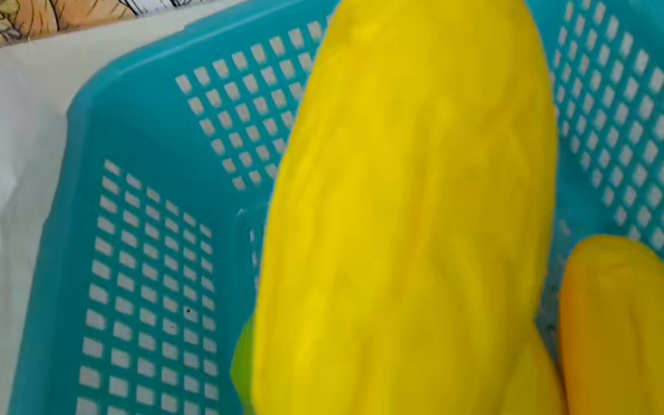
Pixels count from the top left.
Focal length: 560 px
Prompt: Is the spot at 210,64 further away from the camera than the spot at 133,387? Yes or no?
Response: Yes

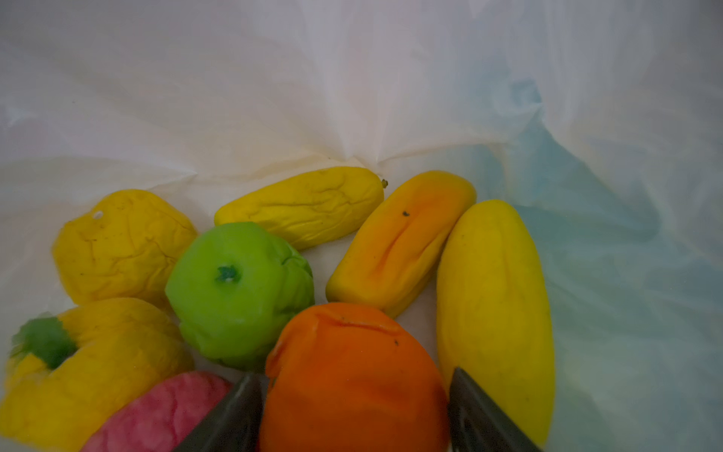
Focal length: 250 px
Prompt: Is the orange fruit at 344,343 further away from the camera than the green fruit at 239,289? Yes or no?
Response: No

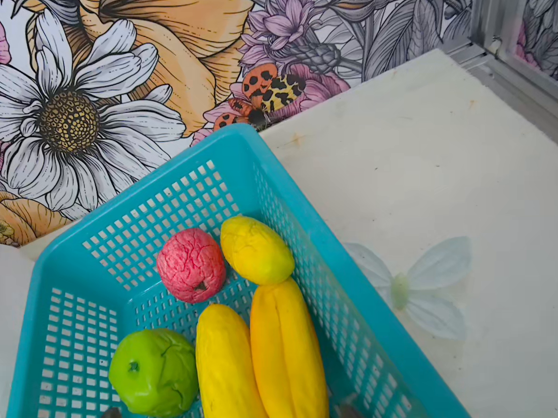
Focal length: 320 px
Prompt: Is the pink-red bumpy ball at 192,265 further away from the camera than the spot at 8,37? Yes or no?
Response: No

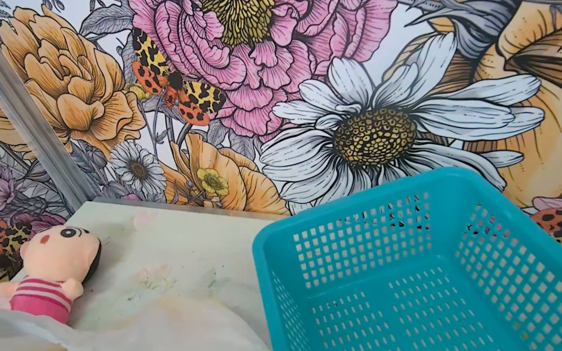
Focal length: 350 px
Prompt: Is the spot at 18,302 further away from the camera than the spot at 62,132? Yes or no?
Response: No

